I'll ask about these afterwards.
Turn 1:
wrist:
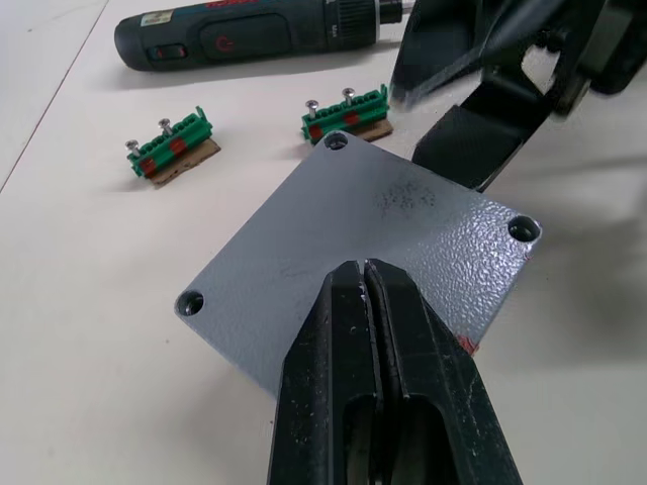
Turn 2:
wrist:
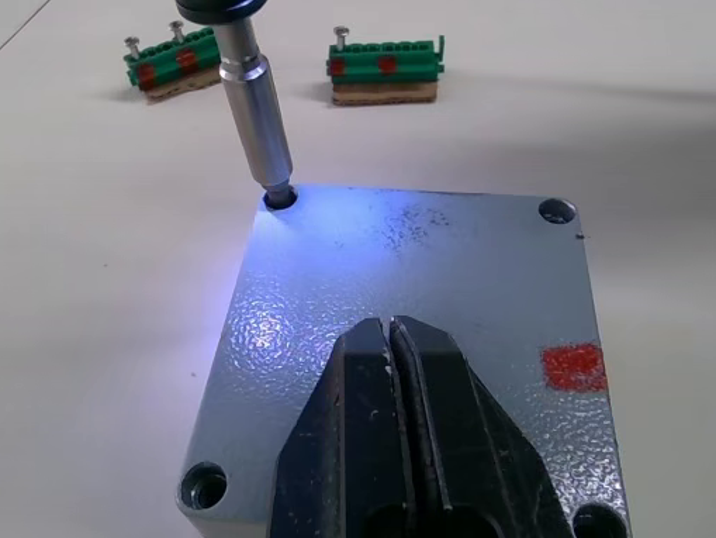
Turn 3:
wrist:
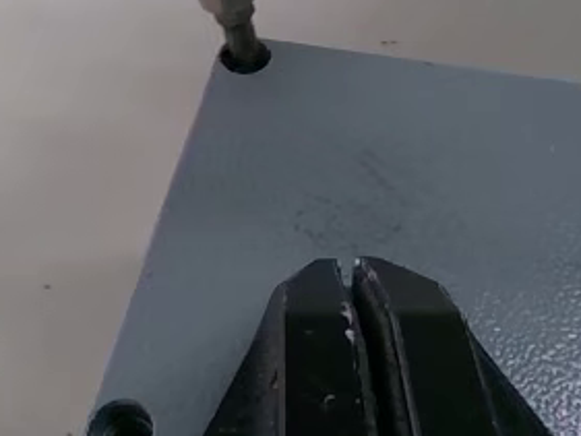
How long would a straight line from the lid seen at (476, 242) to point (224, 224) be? 1.3 in
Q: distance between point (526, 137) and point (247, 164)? 1.6 in
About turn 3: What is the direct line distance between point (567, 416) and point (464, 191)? 1.3 in
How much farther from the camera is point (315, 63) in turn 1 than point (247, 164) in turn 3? 5.6 in
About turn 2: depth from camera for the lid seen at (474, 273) 4.6 in
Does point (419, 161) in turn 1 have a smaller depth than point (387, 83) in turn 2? yes
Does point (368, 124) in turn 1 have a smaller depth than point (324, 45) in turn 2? yes
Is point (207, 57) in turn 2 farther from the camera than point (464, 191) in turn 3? yes
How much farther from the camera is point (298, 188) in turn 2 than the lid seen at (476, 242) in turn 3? 1.1 in
